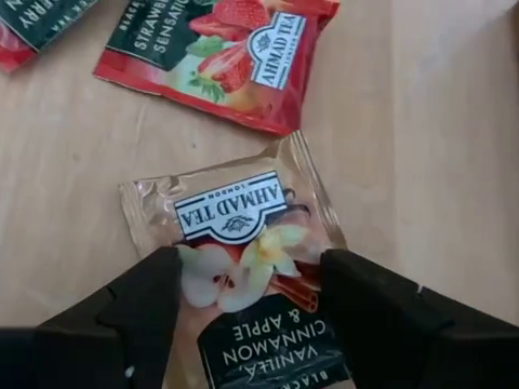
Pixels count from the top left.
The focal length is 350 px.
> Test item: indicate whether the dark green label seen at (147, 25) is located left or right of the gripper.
Left.
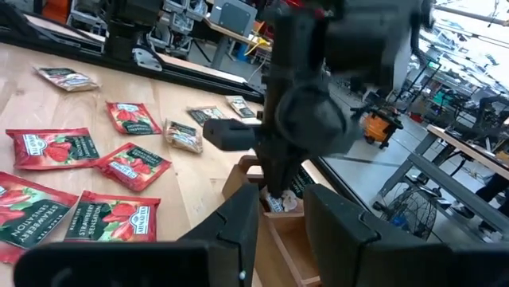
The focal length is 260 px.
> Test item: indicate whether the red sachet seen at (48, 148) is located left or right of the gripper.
Left.
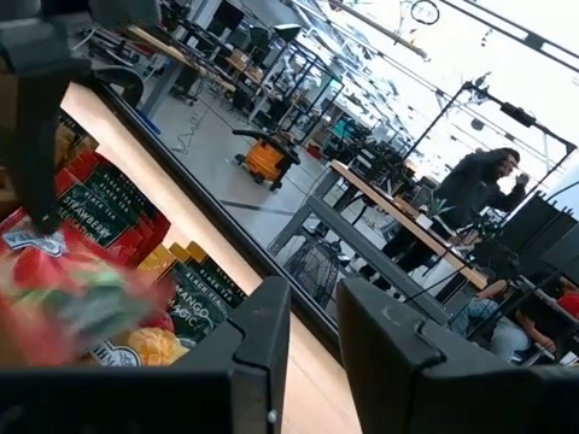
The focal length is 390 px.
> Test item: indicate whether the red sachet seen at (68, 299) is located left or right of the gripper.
Left.
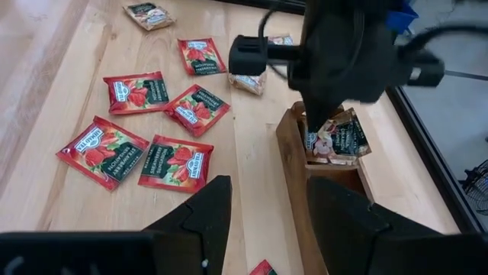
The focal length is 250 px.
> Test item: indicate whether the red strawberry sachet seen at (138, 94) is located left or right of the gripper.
Left.
